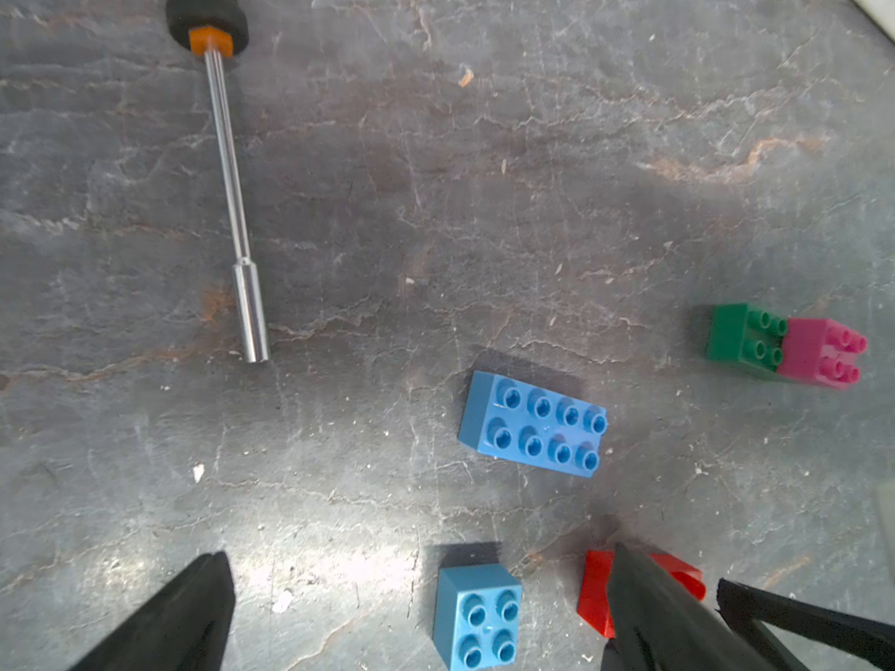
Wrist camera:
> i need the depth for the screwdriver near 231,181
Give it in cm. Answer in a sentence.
Its depth is about 14.2 cm.
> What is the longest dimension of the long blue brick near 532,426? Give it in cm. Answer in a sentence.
I'd put the long blue brick near 532,426 at 6.7 cm.
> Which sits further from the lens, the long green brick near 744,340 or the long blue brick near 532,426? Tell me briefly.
The long green brick, I'd say.
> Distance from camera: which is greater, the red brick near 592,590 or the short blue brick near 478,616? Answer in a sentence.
I'd go with the red brick.
